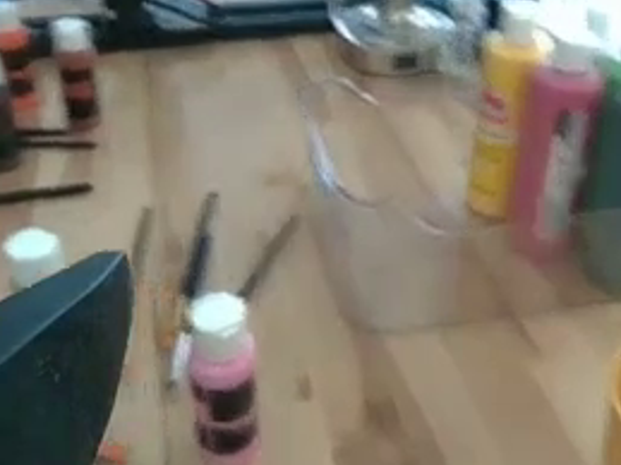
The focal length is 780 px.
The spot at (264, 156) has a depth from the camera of 67 cm.
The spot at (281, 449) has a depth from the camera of 44 cm.
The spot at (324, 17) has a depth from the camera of 89 cm.
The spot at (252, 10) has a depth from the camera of 91 cm.
